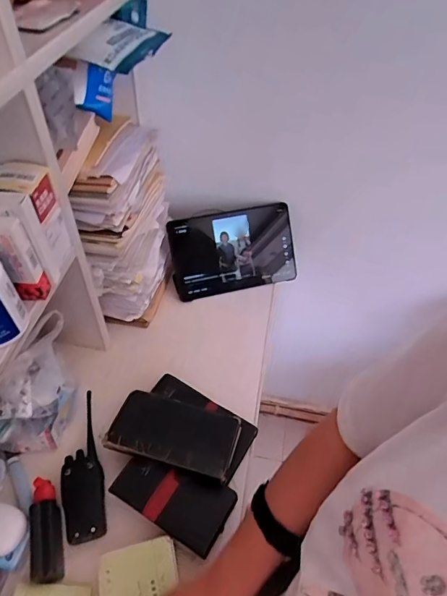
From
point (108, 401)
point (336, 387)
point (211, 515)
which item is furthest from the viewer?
point (336, 387)

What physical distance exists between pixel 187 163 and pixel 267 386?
29.80 inches

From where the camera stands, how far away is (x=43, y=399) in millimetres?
563

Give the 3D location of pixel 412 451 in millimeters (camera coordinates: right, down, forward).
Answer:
(119, 97, 260)

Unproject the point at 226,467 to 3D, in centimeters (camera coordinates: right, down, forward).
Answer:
(0.3, 22.5, 54.9)

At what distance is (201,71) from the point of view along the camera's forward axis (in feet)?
2.012

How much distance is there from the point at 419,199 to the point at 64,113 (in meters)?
0.605

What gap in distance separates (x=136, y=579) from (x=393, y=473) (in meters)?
0.379

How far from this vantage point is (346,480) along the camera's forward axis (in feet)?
1.090

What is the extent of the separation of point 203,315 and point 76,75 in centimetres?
45.6

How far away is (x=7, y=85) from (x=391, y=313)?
94.6cm

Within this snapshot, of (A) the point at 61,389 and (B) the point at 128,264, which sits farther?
(B) the point at 128,264

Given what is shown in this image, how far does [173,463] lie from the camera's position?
1.822 ft

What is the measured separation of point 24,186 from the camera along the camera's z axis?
1.397 ft

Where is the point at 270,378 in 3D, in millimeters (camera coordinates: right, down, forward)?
(147, 250, 1283)

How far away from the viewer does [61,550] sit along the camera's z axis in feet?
1.656

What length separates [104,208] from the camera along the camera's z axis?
0.583m

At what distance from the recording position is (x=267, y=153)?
28.33 inches

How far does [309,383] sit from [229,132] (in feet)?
2.733

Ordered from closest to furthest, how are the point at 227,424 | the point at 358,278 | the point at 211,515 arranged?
the point at 211,515 < the point at 227,424 < the point at 358,278

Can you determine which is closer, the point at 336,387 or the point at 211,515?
the point at 211,515

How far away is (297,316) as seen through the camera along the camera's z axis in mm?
1117

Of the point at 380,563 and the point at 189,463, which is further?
the point at 189,463
